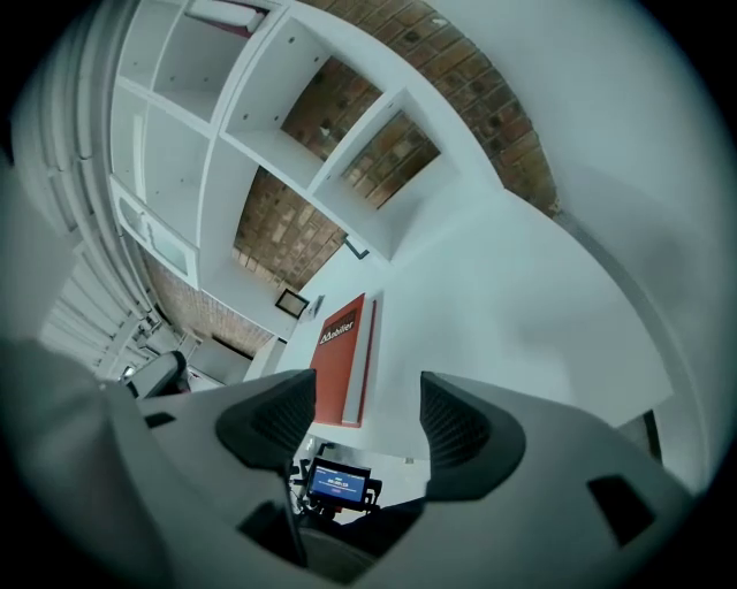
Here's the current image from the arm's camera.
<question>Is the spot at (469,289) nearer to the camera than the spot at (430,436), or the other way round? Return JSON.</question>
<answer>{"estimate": "spot at (430,436)"}</answer>
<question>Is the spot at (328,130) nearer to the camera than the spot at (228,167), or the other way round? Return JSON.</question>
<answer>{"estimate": "spot at (228,167)"}</answer>
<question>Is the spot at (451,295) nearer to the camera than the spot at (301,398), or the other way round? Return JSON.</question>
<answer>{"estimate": "spot at (301,398)"}</answer>
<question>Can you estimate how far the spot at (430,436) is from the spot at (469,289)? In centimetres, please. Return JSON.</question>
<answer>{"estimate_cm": 19.5}</answer>
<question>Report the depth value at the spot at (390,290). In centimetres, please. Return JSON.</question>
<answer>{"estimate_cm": 36.7}</answer>
